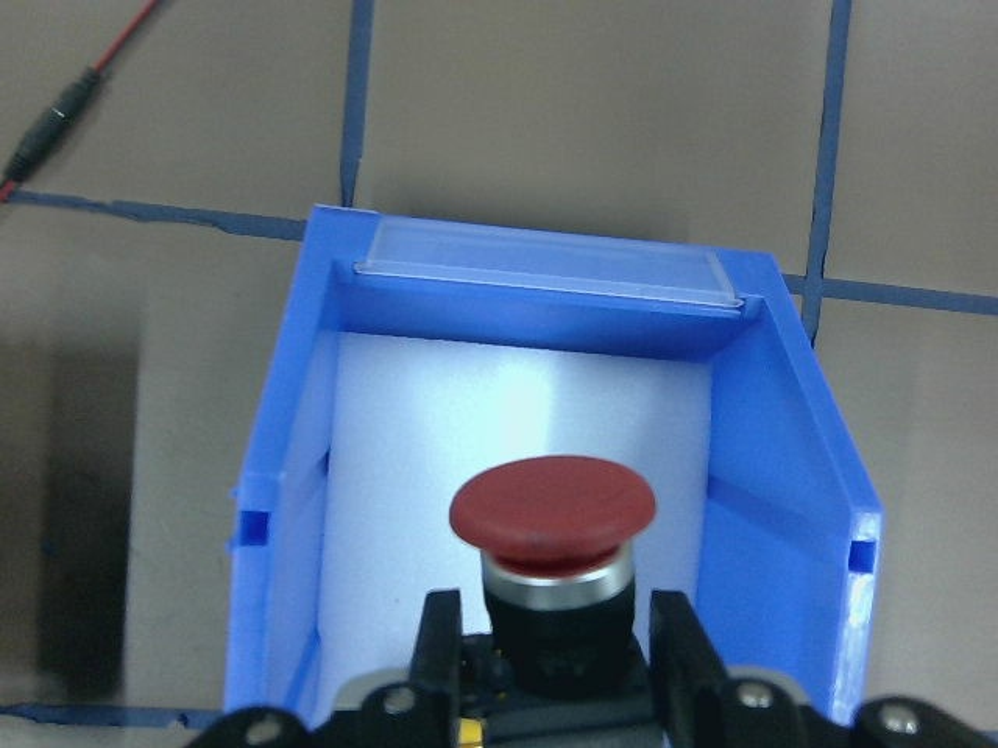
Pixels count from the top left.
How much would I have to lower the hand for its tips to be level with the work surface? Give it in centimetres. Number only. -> 19.9
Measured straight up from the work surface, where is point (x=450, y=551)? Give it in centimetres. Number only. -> 3.1
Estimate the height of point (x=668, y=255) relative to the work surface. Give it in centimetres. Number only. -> 5.1
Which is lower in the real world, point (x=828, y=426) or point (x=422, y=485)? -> point (x=422, y=485)
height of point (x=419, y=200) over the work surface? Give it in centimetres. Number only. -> 0.0
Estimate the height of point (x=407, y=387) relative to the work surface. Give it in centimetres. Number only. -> 3.0
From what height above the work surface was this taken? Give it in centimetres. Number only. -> 35.4
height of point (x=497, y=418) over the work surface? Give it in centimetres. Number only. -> 3.0
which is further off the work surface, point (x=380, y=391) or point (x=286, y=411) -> point (x=286, y=411)
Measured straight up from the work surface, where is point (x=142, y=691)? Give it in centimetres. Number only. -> 0.0
